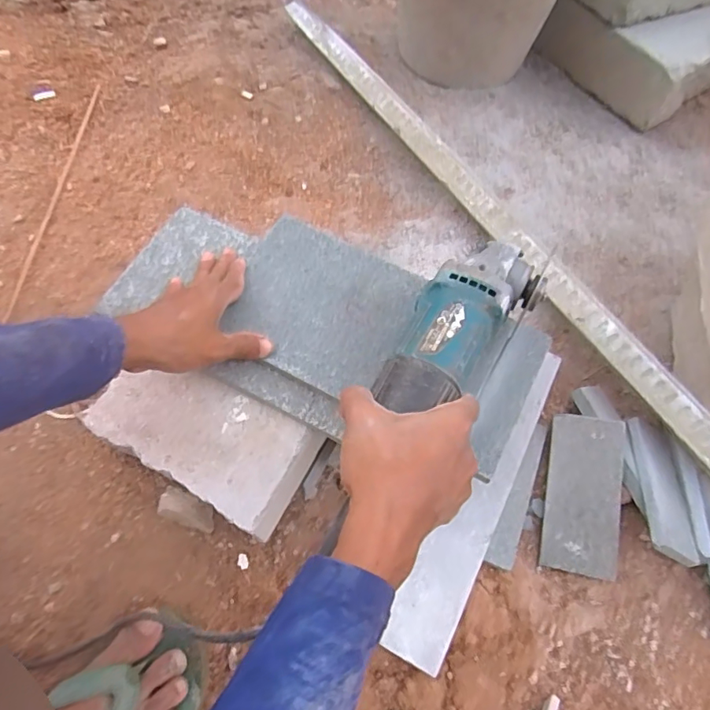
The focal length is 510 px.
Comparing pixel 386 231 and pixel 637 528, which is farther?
pixel 386 231

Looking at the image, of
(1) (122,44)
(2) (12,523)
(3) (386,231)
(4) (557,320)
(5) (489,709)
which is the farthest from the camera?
(1) (122,44)

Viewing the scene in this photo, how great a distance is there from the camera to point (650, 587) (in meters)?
0.488

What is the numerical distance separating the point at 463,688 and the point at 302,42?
3.062 ft

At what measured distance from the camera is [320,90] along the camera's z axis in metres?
0.785

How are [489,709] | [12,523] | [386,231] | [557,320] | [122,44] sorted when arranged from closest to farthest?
1. [489,709]
2. [12,523]
3. [557,320]
4. [386,231]
5. [122,44]

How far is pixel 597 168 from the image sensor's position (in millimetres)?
730

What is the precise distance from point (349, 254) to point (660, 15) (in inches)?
24.91

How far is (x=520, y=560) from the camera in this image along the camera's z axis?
1.618 ft

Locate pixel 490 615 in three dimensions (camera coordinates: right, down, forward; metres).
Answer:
(0.125, 0.239, 0.466)

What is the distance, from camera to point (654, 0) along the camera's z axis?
0.707 meters

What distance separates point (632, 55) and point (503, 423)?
63.0 centimetres

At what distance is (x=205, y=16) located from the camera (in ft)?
2.972

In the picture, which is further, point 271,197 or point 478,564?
point 271,197

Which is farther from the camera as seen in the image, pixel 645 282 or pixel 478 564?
pixel 645 282

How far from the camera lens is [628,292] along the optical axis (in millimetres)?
636

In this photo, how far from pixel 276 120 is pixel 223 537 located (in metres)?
0.588

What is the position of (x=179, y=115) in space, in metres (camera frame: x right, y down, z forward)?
(-0.265, -0.362, 0.767)

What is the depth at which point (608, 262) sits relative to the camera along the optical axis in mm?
656

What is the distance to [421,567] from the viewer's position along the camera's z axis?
0.459 m

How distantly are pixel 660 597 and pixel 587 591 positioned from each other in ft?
0.229

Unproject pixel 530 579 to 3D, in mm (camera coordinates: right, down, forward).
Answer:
(168, 214, 484)

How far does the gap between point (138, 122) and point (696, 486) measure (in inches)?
33.52
